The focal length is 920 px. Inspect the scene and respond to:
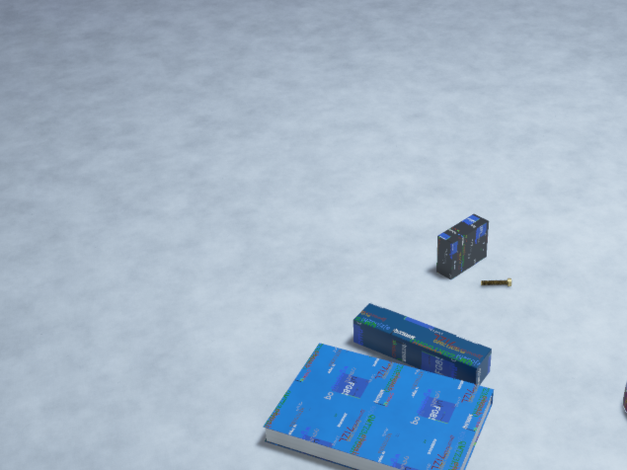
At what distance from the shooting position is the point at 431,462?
1.042m

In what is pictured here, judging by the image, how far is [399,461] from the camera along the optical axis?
41.17 inches

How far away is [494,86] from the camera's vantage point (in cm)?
188.8

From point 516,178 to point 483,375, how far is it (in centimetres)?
51.7

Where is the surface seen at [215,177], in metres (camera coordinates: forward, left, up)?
(1.641, 0.174, 0.103)

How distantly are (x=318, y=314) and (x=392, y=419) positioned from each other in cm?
25.3

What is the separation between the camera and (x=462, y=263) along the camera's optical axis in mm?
1362

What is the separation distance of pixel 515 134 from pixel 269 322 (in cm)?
68.2

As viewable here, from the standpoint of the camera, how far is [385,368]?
117.3 cm

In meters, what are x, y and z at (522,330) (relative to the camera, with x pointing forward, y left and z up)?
(1.260, -0.289, -0.132)

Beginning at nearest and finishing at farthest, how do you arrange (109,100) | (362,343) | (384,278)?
(362,343) < (384,278) < (109,100)

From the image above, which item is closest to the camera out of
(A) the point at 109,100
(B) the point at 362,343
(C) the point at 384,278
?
(B) the point at 362,343

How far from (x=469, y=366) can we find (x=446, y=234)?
25.3cm

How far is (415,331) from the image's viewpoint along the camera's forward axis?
120.7 cm

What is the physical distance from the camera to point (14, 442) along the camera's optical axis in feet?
3.737

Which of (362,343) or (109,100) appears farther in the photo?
(109,100)

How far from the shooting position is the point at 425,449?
1.058 meters

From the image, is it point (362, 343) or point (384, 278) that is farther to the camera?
point (384, 278)

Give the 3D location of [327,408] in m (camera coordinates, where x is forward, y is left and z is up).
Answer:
(1.121, -0.017, -0.212)

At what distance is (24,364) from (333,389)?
16.97 inches

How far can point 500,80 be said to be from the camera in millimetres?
1910

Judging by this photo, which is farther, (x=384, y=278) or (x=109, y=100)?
(x=109, y=100)

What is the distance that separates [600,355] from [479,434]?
0.224m
